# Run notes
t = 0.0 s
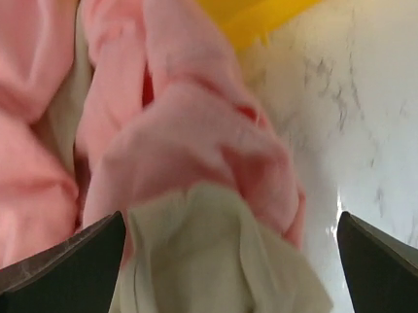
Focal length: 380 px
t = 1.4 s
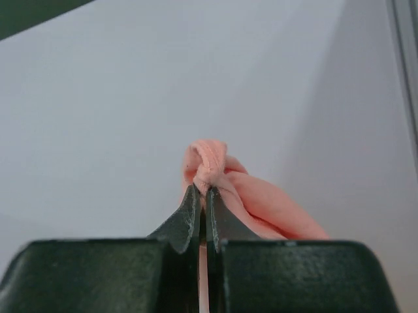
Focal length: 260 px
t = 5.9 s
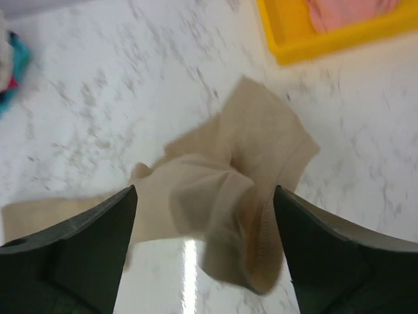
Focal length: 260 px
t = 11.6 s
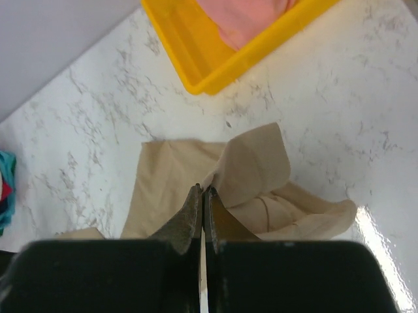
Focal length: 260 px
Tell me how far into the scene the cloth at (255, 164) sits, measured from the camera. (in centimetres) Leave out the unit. 19
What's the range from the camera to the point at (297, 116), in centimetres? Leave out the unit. 37
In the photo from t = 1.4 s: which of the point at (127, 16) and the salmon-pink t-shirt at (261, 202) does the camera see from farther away point at (127, 16)
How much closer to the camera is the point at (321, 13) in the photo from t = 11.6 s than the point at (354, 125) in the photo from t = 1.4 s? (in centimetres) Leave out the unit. 6
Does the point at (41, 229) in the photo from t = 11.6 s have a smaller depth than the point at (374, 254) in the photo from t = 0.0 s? no
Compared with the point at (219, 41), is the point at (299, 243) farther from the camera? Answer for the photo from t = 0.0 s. yes
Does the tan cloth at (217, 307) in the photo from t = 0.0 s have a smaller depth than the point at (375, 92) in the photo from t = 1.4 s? yes
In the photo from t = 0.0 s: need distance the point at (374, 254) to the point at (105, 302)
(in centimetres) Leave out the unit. 9
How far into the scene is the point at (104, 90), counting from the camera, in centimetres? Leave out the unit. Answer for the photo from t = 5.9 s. 54
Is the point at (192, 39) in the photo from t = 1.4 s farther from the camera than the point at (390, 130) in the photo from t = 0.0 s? yes
